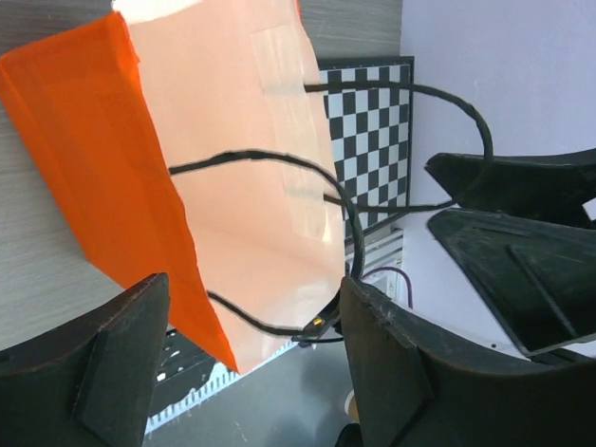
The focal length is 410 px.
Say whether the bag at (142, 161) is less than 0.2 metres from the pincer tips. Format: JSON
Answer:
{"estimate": true}
